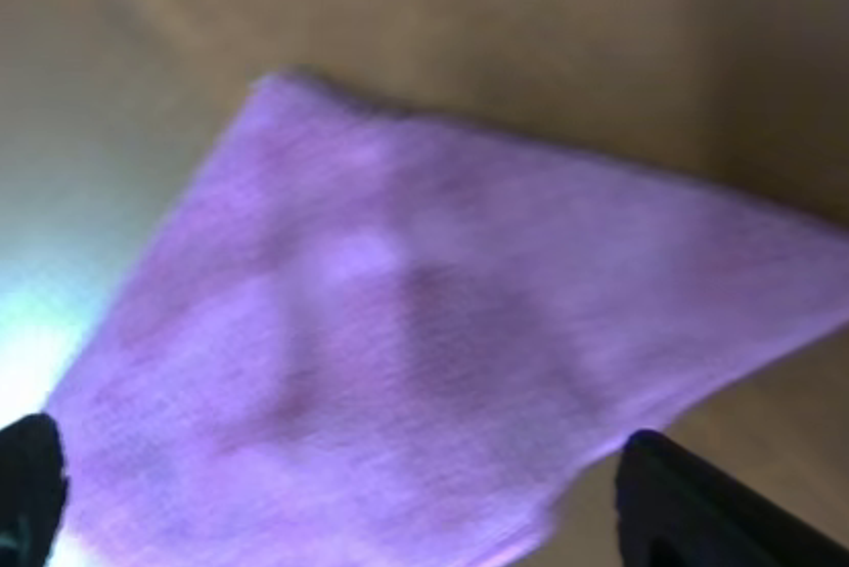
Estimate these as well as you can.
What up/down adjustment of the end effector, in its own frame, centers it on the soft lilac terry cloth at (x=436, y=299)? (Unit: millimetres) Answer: Down by 47 millimetres
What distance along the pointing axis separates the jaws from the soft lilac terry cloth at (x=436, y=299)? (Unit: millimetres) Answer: 131 millimetres
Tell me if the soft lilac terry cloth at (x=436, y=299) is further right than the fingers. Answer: Yes
